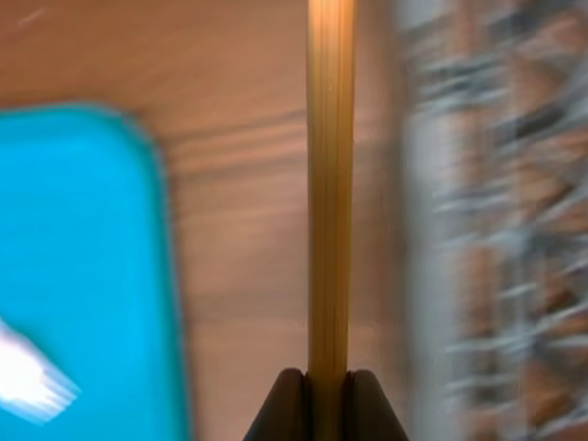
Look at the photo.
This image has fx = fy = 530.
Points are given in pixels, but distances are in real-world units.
From pixel (290,153), how far is pixel (136,398)? Tell me briefly.
15.9cm

Please tell me the depth of pixel (290,153) as seen from the camera. Answer in a sentence.
It's about 28.7cm away.

Tell me how far it is between pixel (157,362) and pixel (177,12). Answer in a sentence.
The distance is about 19.3cm.

Where along the depth axis is pixel (49,169), counting from the camera? Tell me briefly.
Looks like 30.0cm.

Depth reading at pixel (136,398)? Answer in a sentence.
It's roughly 29.7cm from the lens.

Pixel (157,362) — depth? Tell me briefly.
29.1cm.

How far is pixel (177,12) from me, looking through this camera? Tell me briefly.
Close to 29.3cm.

